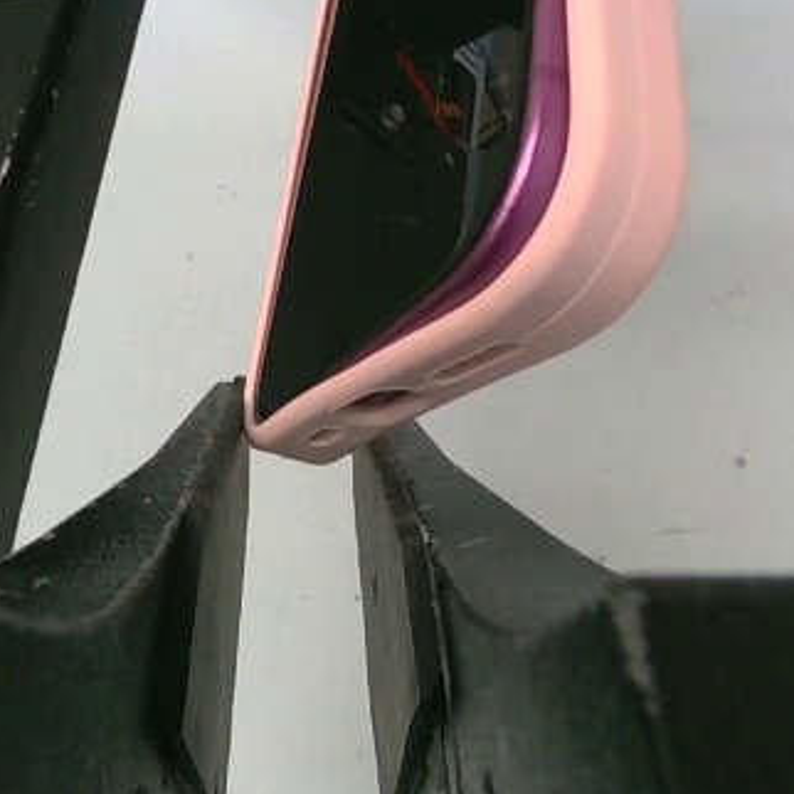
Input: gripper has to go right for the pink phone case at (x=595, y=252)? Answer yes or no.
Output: Yes.
